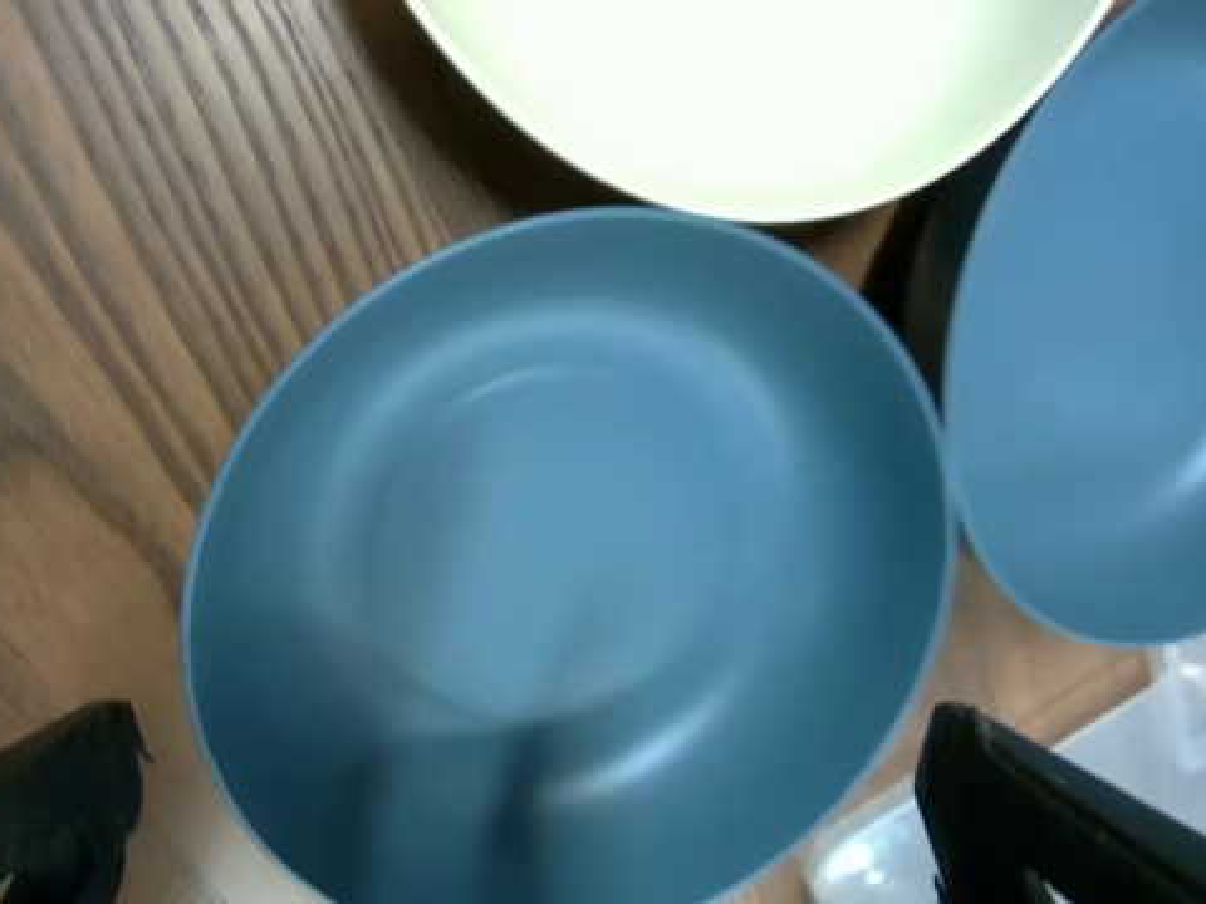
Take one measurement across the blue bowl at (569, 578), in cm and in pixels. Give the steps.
Real size ≈ 19.6 cm
Edges: (194, 556), (953, 556)
Size in the image = 953 − 194 = 759 px
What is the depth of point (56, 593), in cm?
21.5
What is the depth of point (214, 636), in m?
0.191
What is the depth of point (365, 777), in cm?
23.5
